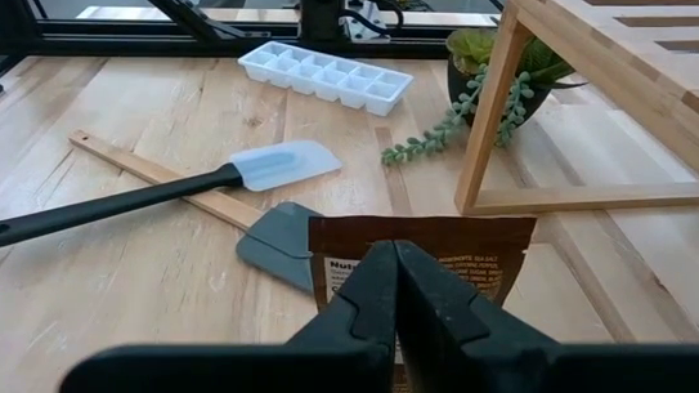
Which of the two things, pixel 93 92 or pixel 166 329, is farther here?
pixel 93 92

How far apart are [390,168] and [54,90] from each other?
37.1 centimetres

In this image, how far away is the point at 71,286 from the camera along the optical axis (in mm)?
265

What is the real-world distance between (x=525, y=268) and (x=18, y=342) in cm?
31.4

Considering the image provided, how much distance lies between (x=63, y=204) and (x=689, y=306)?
0.449 metres

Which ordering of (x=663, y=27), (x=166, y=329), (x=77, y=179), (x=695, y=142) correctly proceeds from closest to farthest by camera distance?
(x=695, y=142) < (x=663, y=27) < (x=166, y=329) < (x=77, y=179)

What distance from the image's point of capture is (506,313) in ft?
0.223

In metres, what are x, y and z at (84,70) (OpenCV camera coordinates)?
(-0.307, -0.146, 0.490)

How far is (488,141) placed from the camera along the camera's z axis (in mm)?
294

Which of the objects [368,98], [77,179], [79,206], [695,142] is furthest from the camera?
[368,98]

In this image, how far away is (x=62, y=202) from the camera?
1.057ft

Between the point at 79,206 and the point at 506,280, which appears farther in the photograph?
the point at 79,206

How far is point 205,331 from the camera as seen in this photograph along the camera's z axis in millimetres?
246

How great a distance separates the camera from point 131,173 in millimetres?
352

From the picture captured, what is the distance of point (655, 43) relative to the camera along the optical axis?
6.12 inches

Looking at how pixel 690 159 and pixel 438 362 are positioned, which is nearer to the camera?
pixel 438 362

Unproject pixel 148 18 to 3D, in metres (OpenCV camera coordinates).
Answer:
(-0.272, -0.241, 0.573)

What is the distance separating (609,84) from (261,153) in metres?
0.270

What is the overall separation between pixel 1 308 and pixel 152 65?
0.341 meters

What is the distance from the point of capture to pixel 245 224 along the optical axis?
0.998 ft

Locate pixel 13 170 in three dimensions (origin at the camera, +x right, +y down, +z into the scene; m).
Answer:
(-0.277, -0.021, 0.349)

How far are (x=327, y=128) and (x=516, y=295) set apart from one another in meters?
0.235

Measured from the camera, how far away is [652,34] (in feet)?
0.538
